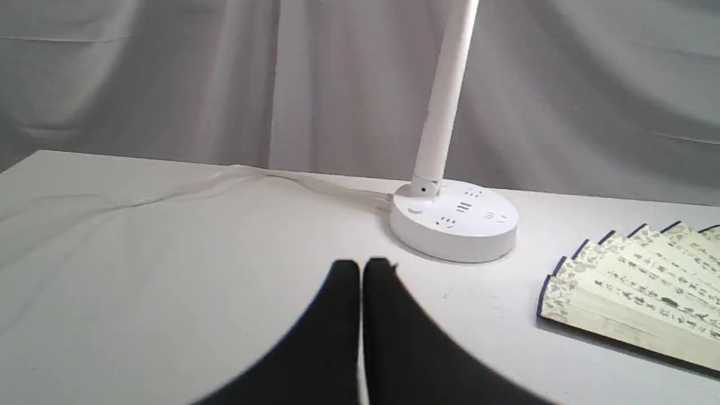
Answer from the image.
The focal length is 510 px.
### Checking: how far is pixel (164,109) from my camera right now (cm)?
143.3 centimeters

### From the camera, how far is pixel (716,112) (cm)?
145.5 centimeters

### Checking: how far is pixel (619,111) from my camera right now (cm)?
146.0 centimeters

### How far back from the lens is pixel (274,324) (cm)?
42.2 centimeters

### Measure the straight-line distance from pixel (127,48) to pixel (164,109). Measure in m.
0.189 meters

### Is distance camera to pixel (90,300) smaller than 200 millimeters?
no

